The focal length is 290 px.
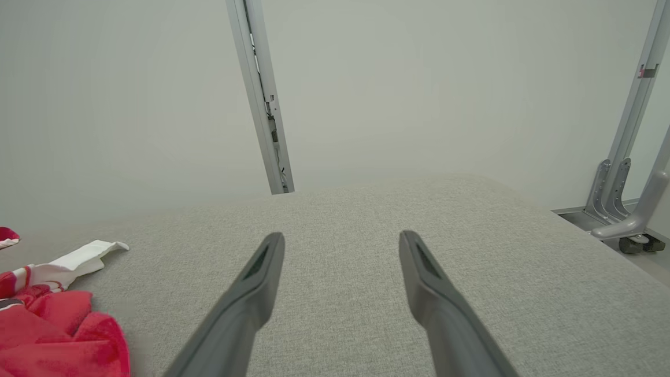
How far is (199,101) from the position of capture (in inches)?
26.84

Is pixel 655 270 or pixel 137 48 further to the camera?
pixel 655 270

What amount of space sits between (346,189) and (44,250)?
0.462m

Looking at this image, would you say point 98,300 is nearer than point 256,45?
Yes

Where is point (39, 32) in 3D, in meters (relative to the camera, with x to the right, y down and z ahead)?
(-0.643, -0.341, 0.585)

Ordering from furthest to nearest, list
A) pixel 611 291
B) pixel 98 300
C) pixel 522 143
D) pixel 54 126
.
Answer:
pixel 522 143, pixel 54 126, pixel 98 300, pixel 611 291

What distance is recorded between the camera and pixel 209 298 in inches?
10.66

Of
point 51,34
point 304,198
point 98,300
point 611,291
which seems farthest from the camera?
point 51,34

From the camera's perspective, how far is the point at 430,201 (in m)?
0.426

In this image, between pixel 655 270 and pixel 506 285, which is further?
pixel 655 270

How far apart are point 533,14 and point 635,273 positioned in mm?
665

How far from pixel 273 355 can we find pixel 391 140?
2.114 feet

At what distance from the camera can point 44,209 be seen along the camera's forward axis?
747 millimetres

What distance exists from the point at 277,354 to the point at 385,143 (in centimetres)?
63.6

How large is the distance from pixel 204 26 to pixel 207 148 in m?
0.278

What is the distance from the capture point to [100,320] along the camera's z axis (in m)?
0.220

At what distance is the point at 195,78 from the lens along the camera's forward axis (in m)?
0.661

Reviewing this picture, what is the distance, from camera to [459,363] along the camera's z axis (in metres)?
0.059

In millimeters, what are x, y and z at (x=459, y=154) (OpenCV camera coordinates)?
(355, -95, 804)

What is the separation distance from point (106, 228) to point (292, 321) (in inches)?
15.34

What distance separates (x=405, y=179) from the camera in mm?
523

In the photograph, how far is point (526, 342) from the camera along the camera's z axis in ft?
0.672

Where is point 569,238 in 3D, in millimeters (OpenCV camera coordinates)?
(273, 58, 321)
